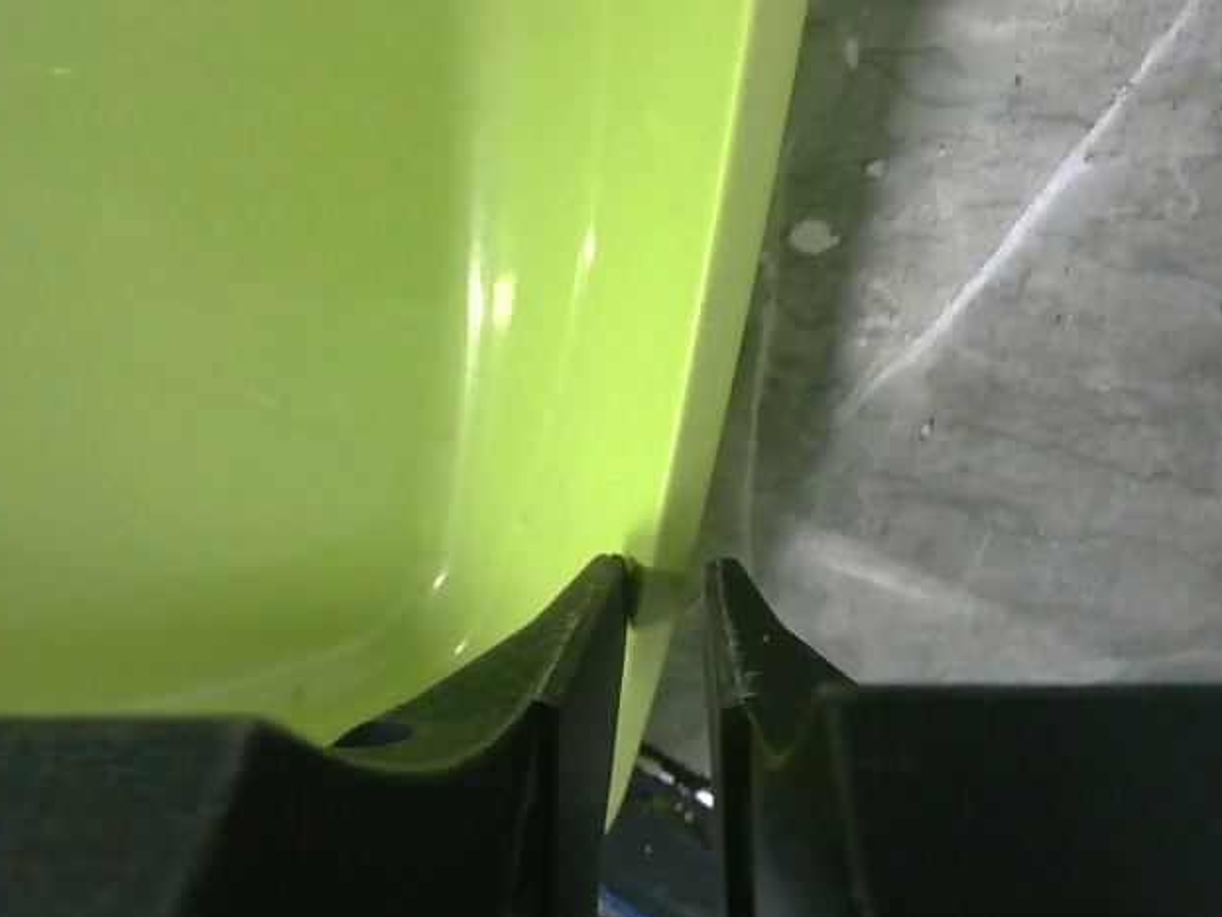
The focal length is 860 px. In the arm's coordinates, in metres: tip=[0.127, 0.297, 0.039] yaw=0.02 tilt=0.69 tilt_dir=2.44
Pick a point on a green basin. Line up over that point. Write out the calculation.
Green basin: at (305, 260)
Going straight down, the gripper lands at: (750, 508)
Offset right in the picture ≈ -0.082 m
Offset up in the picture ≈ 0.048 m
Picture right, in the arm's axes = (cos(yaw), sin(yaw)) = (cos(0.02), sin(0.02)) = (1.000, 0.020)
Picture up, in the arm's axes = (-sin(yaw), cos(yaw)) = (-0.020, 1.000)
Move = offset right · picture right + offset up · picture up = -0.082 · (1.000, 0.020) + 0.048 · (-0.020, 1.000) = (-0.083, 0.046) m
Goal = tip + move = (0.127, 0.297) + (-0.083, 0.046) = (0.044, 0.343) m
Distance to move = √((-0.083)² + 0.046²) = 0.095 m
Already lined up (within 0.02 m)? 0.095 ≥ 0.02, so no
